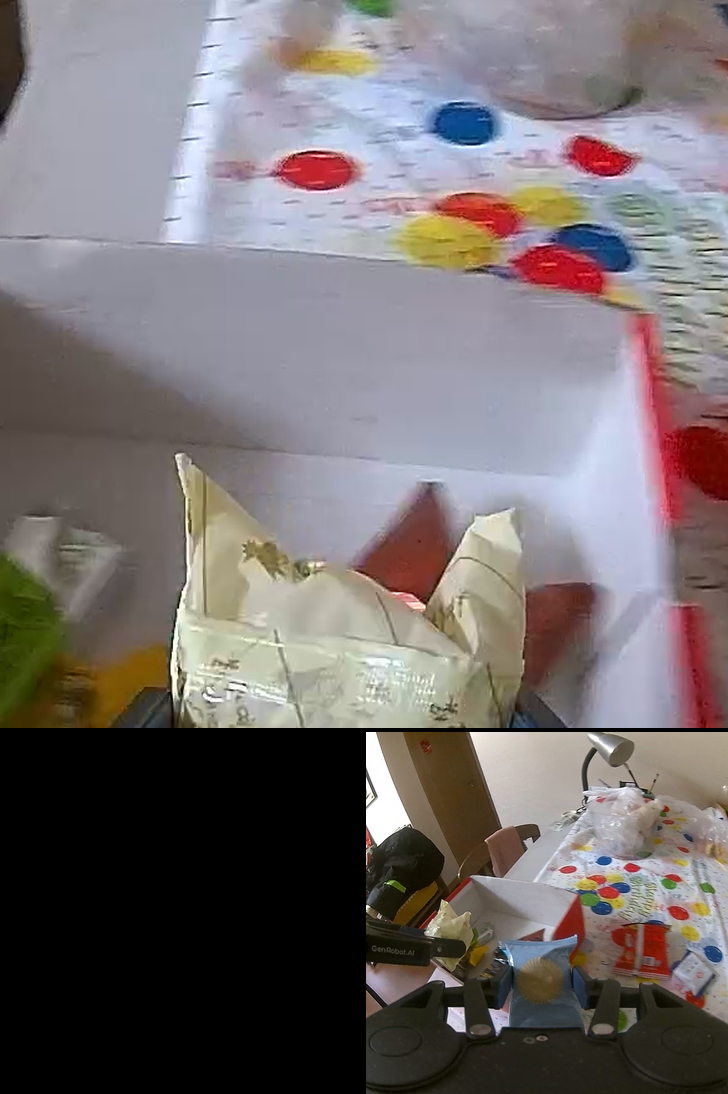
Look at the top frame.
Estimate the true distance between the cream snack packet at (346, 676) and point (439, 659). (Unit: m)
The straight-line distance between the cream snack packet at (346, 676) and point (439, 659) is 0.013 meters.
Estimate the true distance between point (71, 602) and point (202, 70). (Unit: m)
The straight-line distance between point (71, 602) and point (202, 70) is 0.384 meters.
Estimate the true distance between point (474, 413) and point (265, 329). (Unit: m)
The straight-line distance between point (474, 413) and point (265, 329) is 0.088 meters.
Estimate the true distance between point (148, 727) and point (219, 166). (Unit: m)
The straight-line distance between point (148, 727) and point (219, 166) is 0.422 meters.
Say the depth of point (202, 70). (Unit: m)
In this image, the depth of point (202, 70) is roughly 0.577 meters.
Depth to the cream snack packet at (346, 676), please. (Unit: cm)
Seen from the camera, the cream snack packet at (346, 676) lies at a depth of 11.9 centimeters.
